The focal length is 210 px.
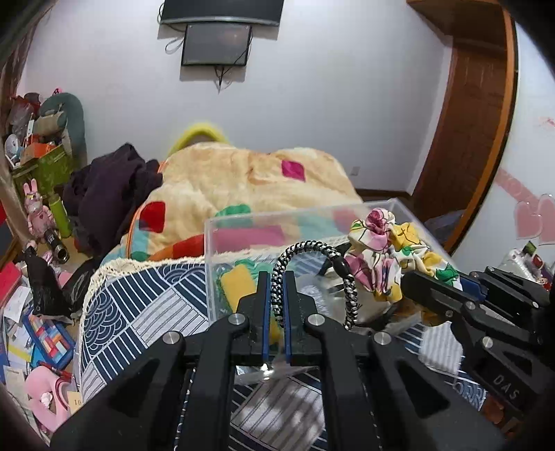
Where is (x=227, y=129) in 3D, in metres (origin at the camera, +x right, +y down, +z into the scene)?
(-0.331, -0.626, 1.284)

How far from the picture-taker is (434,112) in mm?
1522

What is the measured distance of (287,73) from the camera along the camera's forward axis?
113.7 centimetres

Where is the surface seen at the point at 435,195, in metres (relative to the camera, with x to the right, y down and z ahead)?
(1.613, -0.296, 1.730)

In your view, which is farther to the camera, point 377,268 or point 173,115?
point 173,115

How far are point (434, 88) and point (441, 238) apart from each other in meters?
1.488

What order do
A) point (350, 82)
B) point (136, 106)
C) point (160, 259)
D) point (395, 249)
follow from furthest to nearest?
point (350, 82)
point (136, 106)
point (160, 259)
point (395, 249)

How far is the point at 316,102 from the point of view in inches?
51.48

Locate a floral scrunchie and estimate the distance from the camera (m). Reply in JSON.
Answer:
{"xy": [389, 250], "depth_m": 0.125}

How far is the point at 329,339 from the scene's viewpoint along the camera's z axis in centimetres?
6.5

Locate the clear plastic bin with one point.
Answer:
(312, 222)

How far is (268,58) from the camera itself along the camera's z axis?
1.045m

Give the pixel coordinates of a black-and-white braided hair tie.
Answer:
(314,248)

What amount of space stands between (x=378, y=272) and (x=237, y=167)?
59.5 centimetres

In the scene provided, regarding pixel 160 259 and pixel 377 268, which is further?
pixel 160 259

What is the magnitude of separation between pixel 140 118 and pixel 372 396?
154.2 centimetres

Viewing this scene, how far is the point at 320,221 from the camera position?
256 millimetres

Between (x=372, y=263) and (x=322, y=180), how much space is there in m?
0.628

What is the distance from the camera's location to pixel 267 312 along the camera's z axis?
0.084 m

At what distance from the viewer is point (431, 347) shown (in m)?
0.173
